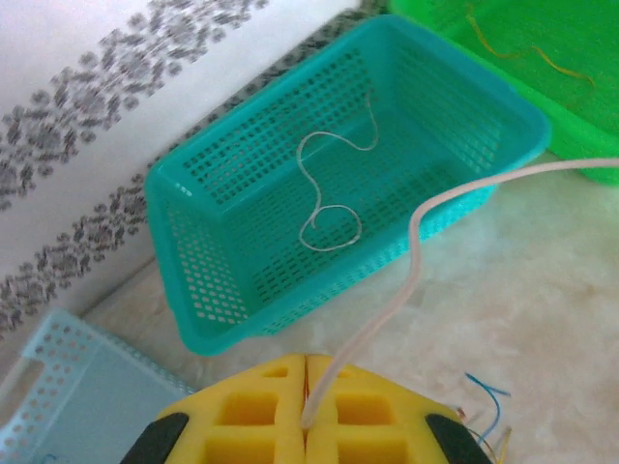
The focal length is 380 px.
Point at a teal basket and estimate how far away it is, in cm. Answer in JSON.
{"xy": [230, 198], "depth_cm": 50.8}
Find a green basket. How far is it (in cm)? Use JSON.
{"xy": [574, 31], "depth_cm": 44.4}
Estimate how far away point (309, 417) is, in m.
0.064
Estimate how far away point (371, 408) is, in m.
0.072
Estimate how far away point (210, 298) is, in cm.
38.2
